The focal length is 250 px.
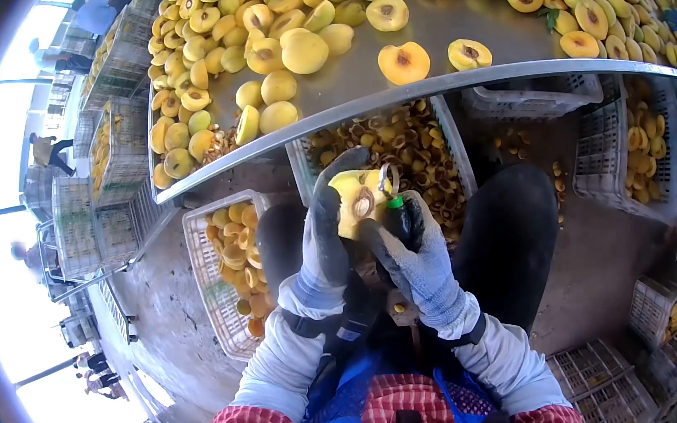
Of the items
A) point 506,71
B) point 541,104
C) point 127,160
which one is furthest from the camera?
point 127,160

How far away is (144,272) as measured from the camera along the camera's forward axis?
1.434 m

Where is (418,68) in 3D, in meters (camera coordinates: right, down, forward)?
(0.108, -0.200, 0.300)

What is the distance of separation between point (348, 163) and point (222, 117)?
14.59 inches

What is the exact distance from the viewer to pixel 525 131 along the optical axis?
58.4 cm

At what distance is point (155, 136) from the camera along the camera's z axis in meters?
0.453

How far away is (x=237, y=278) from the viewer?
2.443ft

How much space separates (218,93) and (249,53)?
152 mm

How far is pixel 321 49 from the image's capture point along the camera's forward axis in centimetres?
33.7

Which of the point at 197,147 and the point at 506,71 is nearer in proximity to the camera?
the point at 506,71

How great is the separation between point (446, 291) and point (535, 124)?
0.702 metres

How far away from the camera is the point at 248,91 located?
0.399 meters

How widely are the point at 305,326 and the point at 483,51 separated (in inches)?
16.74

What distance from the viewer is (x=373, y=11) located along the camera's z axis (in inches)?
12.13

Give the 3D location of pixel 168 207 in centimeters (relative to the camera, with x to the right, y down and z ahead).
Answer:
(-76.9, -1.8, 95.3)

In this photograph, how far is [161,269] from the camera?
132.6cm

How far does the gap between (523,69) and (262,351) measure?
0.508 m

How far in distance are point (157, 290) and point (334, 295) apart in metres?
1.757

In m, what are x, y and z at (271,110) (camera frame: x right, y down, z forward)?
(-0.110, -0.162, 0.377)

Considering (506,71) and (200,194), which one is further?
(200,194)

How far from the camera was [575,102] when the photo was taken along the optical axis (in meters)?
0.338

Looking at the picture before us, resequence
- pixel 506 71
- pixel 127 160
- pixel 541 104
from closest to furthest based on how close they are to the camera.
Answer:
pixel 506 71
pixel 541 104
pixel 127 160
